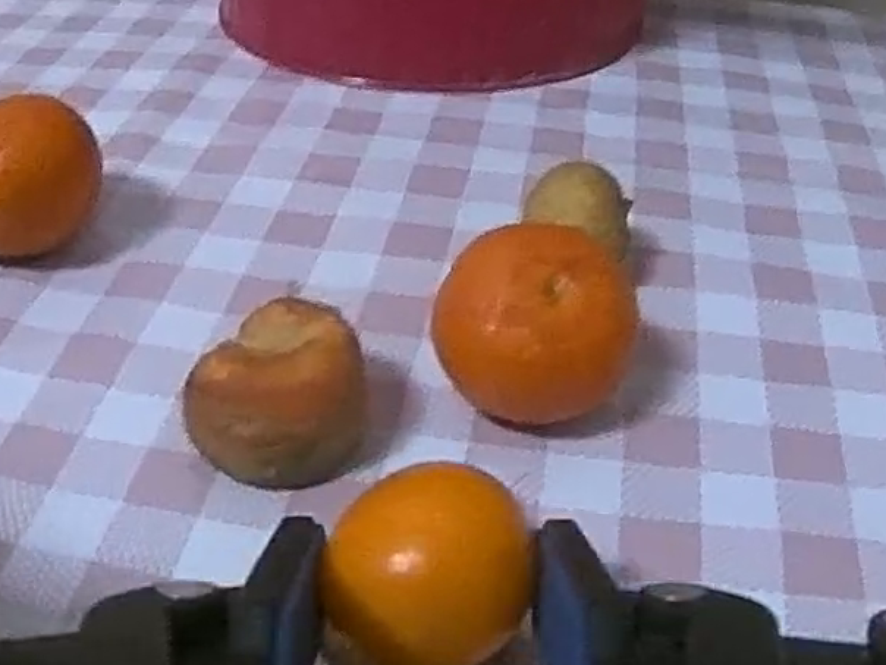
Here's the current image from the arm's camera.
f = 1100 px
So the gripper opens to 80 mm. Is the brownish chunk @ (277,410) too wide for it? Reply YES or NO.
NO.
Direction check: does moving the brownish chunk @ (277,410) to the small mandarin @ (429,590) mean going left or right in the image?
Right.
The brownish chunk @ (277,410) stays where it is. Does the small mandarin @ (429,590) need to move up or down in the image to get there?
Up.
